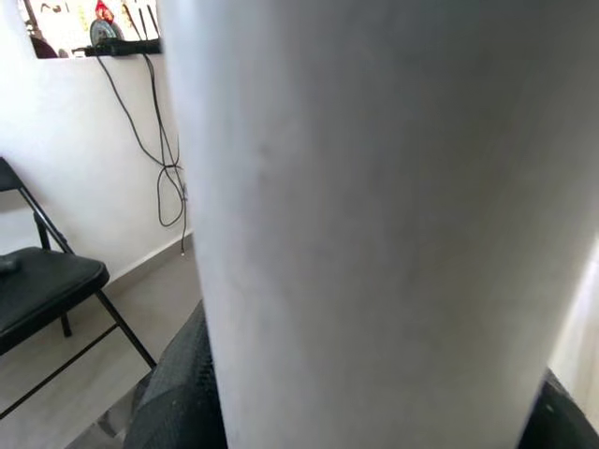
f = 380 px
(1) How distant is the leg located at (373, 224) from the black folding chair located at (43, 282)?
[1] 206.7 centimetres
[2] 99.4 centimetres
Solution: [2] 99.4 centimetres
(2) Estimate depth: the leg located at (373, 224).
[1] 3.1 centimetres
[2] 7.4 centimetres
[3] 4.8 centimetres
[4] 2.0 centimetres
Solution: [3] 4.8 centimetres
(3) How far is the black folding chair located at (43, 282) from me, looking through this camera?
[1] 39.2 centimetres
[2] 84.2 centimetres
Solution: [2] 84.2 centimetres
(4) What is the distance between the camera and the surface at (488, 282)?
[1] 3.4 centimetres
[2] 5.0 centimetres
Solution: [2] 5.0 centimetres
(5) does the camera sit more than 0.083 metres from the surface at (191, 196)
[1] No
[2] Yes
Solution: [1] No
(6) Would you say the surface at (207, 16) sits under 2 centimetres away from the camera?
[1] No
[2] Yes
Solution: [1] No
